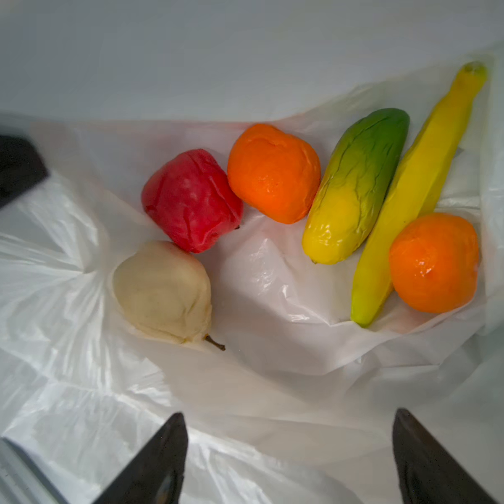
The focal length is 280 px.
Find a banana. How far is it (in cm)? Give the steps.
Location: (416, 192)
Opposite edges: (391, 182), (437, 201)
Span in pixels = √((437 − 391)² + (201 − 182)²) = 50 px
Physical span ≈ 3.4 cm
Depth = focal length × physical span ÷ span in pixels = 280 × 3.4 ÷ 50 = 19.0 cm
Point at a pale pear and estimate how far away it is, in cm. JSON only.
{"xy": [164, 292], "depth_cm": 21.2}
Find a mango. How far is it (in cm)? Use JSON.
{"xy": [355, 187], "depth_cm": 20.3}
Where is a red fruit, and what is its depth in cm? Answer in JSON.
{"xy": [191, 200], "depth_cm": 20.0}
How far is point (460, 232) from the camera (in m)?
0.175
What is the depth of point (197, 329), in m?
0.224
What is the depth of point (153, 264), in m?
0.213
